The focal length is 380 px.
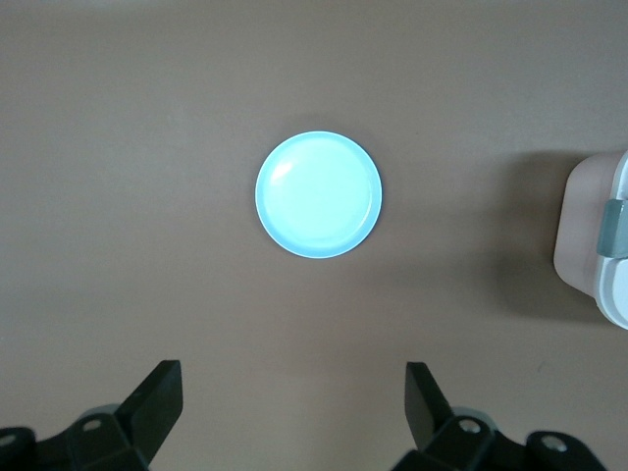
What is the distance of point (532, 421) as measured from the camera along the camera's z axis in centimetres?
62.3

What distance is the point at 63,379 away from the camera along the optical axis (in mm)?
634

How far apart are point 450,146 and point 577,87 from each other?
0.20 meters

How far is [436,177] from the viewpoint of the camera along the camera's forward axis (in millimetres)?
570

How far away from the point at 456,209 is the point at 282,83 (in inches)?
12.63

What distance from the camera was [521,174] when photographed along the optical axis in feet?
1.85

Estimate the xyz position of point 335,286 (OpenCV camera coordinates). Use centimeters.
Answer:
(2.8, 7.3, 59.8)

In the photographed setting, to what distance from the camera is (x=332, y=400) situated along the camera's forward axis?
0.63 meters

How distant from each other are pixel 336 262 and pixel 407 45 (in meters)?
0.33

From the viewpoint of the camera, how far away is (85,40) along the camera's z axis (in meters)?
0.55

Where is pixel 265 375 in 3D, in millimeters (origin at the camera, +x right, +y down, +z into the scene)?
(-85, 223, 623)

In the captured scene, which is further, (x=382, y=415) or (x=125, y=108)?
(x=382, y=415)

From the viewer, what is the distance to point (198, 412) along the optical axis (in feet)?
2.09

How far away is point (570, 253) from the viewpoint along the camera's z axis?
518 millimetres

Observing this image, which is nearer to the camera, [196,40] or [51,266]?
[196,40]

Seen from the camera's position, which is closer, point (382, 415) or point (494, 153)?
point (494, 153)

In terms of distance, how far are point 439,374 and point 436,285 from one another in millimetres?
150

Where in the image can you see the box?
(590, 226)
